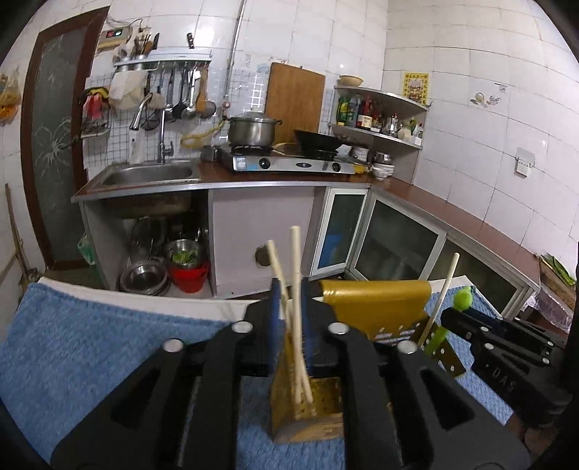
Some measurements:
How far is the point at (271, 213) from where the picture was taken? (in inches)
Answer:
43.3 in.
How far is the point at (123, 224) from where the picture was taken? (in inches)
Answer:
45.6 in.
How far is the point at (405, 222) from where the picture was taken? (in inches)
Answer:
42.3 in.
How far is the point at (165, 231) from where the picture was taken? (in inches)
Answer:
42.7 in.
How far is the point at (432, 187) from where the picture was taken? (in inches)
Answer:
54.8 in.
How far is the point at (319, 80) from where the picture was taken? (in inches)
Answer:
52.9 in.
